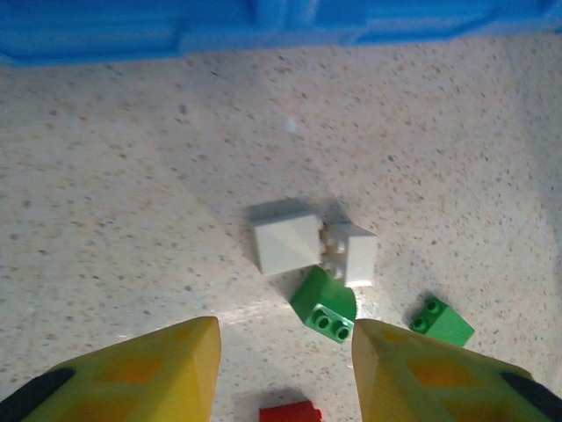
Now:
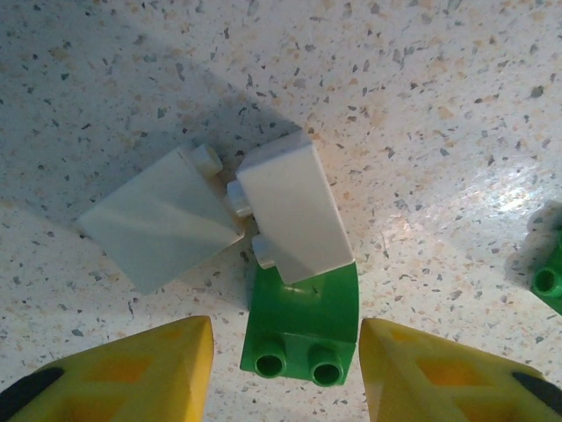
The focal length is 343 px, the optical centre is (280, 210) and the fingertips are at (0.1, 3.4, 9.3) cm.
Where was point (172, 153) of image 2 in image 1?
[312, 215]
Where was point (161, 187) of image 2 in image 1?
[300, 228]
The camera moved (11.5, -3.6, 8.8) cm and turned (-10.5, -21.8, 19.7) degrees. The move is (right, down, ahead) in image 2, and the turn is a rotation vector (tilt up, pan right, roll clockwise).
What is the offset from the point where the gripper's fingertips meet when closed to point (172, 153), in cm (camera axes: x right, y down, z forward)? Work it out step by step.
Match in image 1: (312, 215)
Lens distortion: small
With the camera's turn undone = (312, 215) rotated by (10.5, 21.8, -19.7) degrees = (443, 112)
Disparity in x = 443 − 172 = 271 px
Pixels from centre = 443 − 280 = 163 px
Depth = (focal length × move right − pixels from centre × move ahead) ÷ disparity = (343 × 11.5 − 163 × 8.8) ÷ 271 = (3944.5 − 1434.4) ÷ 271 = 2510.1 ÷ 271 = 9.3 cm
Right of the camera = (x − centre x) × depth ÷ focal length = (172 − 280) × 9.3 ÷ 343 = -2.9 cm
Down from the camera = (y − centre y) × depth ÷ focal length = (153 − 210) × 9.3 ÷ 343 = -1.5 cm
From the fingertips = (right, down, depth) − fingertips = (-2.9, -1.5, 9.3) − (0.1, 3.4, 9.3) = (-3.0, -4.9, 0.0) cm
Between the fingers? no
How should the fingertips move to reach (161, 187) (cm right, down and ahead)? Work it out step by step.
Match in image 1: (300, 228)
Lens distortion: small
With the camera's turn undone = (300, 228) rotated by (10.5, 21.8, -19.7) degrees = (434, 131)
Disparity in x = 434 − 161 = 273 px
Pixels from centre = 434 − 280 = 154 px
Depth = (focal length × move right − pixels from centre × move ahead) ÷ disparity = (343 × 11.5 − 154 × 8.8) ÷ 273 = (3944.5 − 1355.2) ÷ 273 = 2589.3 ÷ 273 = 9.5 cm
Right of the camera = (x − centre x) × depth ÷ focal length = (161 − 280) × 9.5 ÷ 343 = -3.3 cm
Down from the camera = (y − centre y) × depth ÷ focal length = (187 − 210) × 9.5 ÷ 343 = -0.6 cm
From the fingertips = (right, down, depth) − fingertips = (-3.3, -0.6, 9.5) − (0.1, 3.4, 9.3) = (-3.4, -4.0, 0.2) cm
Between the fingers? no
